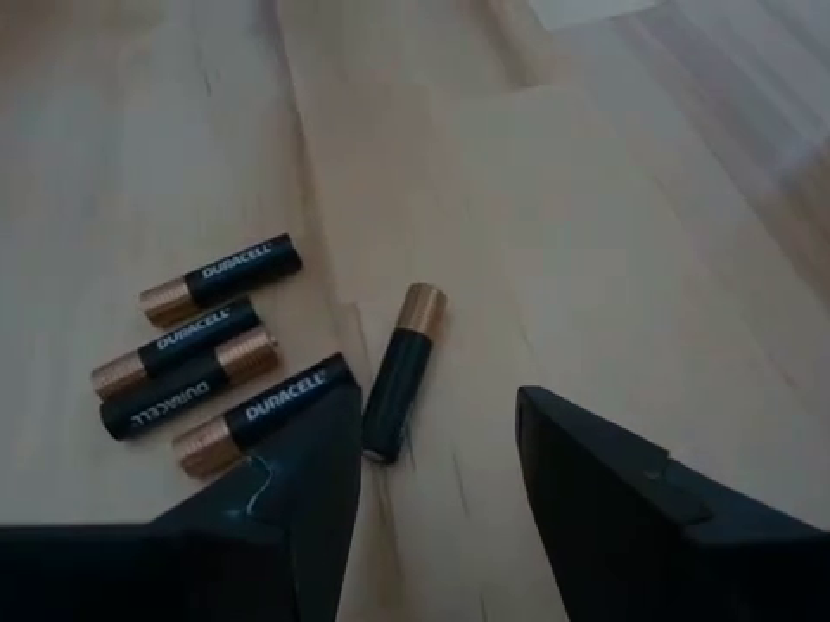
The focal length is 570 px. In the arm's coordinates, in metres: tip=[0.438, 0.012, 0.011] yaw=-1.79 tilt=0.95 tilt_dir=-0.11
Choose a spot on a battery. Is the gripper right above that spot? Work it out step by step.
Battery: at (263, 261)
Going straight down, the gripper lands at: (441, 445)
Error right in the picture ≈ -0.044 m
Error up in the picture ≈ 0.049 m
Picture right, in the arm's axes = (cos(yaw), sin(yaw)) = (cos(-1.79), sin(-1.79)) = (-0.217, -0.976)
Picture up, in the arm's axes = (-sin(yaw), cos(yaw)) = (0.976, -0.217)
Move = error right * picture right + error up * picture up = -0.044 * (-0.217, -0.976) + 0.049 * (0.976, -0.217) = (0.057, 0.032) m
New position = tip + move = (0.438, 0.012) + (0.057, 0.032) = (0.495, 0.044) m
Length of the move = sqrt(0.057^2 + 0.032^2) = 0.065 m
Lined up (within 0.02 m)? 0.065 >= 0.02, so no
